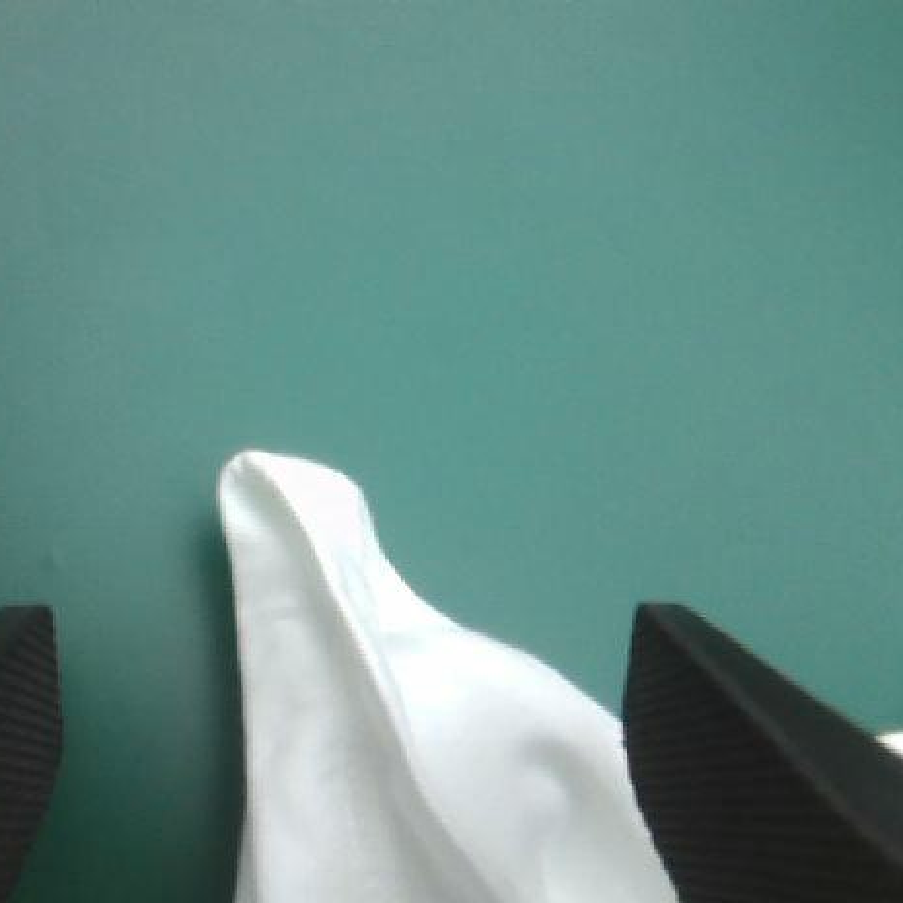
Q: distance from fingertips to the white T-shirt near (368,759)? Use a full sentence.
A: Measured from the fingertips, the white T-shirt near (368,759) is 4.3cm away.
